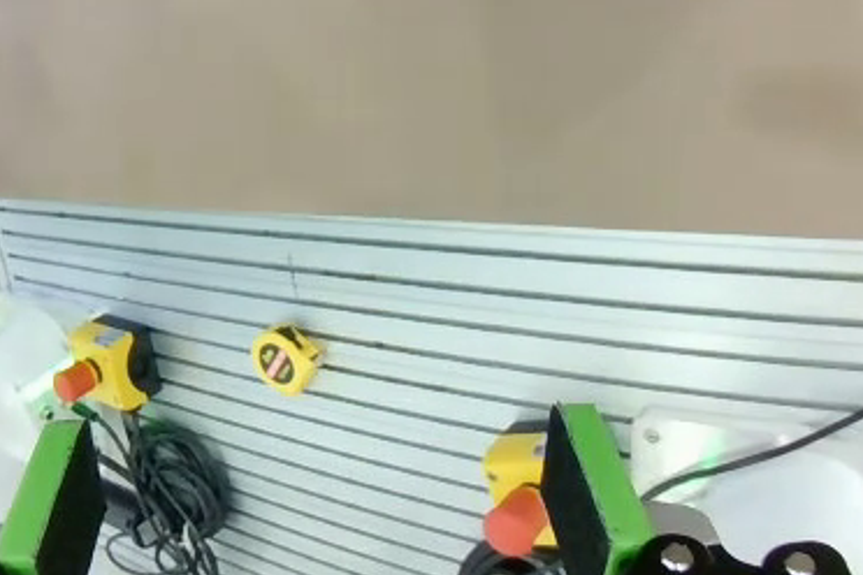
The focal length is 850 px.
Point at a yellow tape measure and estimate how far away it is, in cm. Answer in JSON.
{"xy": [286, 358], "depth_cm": 72.4}
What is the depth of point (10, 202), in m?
0.96
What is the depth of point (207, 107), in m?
0.51
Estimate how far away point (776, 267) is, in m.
0.46
